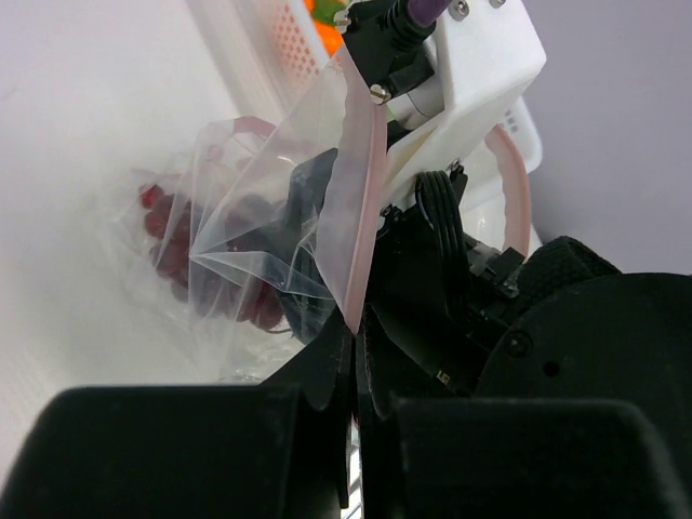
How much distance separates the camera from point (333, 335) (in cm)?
11.3

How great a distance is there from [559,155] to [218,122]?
48.2 cm

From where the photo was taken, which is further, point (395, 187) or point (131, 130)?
point (131, 130)

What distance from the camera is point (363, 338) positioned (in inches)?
4.39

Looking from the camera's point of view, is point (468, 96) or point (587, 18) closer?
point (468, 96)

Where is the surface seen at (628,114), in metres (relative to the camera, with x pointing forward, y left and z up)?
(0.532, -0.353, 0.186)

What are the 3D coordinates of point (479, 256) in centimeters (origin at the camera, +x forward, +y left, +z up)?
(15.1, -4.6, 0.1)

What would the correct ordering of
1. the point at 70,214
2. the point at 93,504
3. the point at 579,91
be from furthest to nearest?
the point at 579,91, the point at 70,214, the point at 93,504

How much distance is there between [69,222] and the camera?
0.314m

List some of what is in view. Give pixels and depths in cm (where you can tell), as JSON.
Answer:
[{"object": "zip-top bag", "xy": [243, 233]}, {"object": "pink zip strip", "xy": [370, 205], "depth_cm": 12.9}]

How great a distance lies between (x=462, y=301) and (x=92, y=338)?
0.928 feet

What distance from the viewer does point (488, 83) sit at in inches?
4.22

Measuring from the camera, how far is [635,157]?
0.547 metres

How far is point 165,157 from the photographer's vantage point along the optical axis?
14.28 inches

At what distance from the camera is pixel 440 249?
14.2 cm

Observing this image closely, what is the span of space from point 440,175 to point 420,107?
3.4 centimetres

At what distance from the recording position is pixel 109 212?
33.0cm

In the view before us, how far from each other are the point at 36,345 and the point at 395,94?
30.6cm
